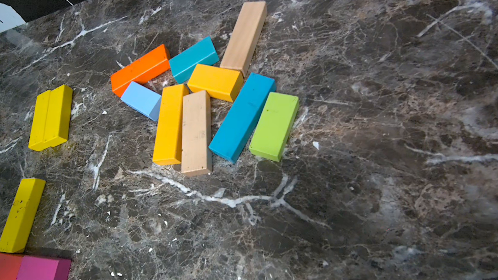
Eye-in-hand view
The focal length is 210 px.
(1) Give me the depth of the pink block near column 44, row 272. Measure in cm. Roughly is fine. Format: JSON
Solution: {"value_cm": 24}
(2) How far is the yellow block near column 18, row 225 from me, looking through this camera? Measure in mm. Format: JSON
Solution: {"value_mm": 271}
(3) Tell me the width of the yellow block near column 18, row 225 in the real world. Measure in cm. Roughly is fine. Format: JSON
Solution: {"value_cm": 3}
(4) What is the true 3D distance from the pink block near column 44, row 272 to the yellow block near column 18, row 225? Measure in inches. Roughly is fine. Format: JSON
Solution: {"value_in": 3}
